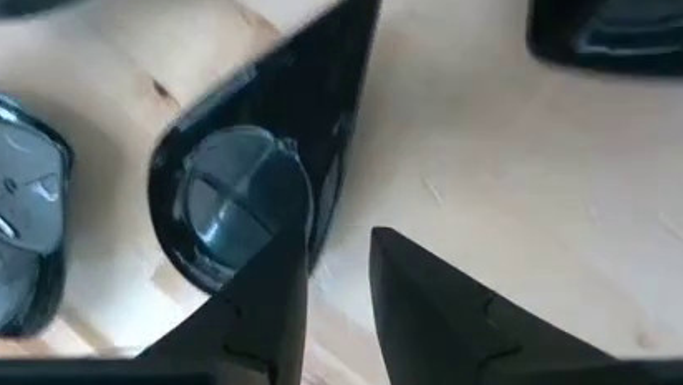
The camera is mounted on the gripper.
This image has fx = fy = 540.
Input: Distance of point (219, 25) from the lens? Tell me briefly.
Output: Estimated at 128 mm.
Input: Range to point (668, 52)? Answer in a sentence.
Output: The camera is 77 mm from point (668, 52).
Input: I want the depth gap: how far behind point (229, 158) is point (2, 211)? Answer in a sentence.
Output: I'd say 31 mm.
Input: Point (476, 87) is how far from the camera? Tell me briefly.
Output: Roughly 114 mm from the viewpoint.
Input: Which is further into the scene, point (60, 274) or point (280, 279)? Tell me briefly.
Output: point (60, 274)
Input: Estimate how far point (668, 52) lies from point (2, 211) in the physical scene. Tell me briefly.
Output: Looks like 171 mm.
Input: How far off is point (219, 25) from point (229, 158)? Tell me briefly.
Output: 33 mm or so.
